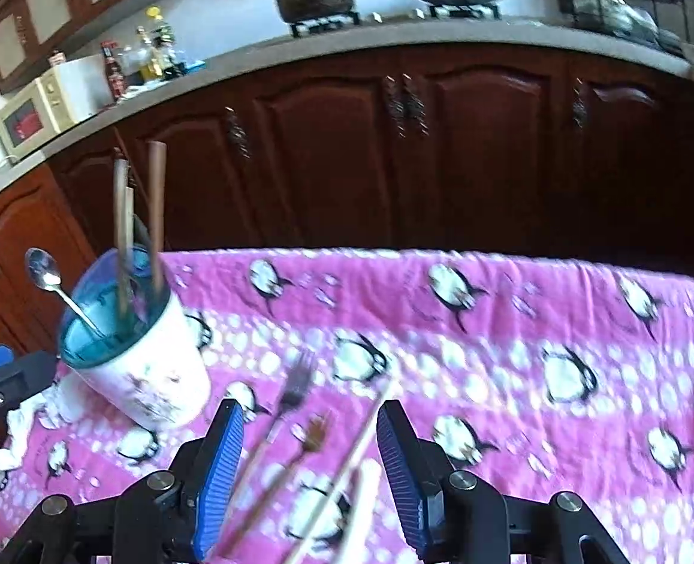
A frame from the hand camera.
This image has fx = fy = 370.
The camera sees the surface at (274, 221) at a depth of 103 centimeters.
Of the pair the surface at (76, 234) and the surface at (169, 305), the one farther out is the surface at (76, 234).
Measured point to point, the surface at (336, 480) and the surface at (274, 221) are 87 centimeters apart.
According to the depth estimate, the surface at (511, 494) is 21 centimeters from the camera.
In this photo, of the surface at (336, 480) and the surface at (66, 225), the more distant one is the surface at (66, 225).
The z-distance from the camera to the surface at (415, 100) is 76 centimeters.
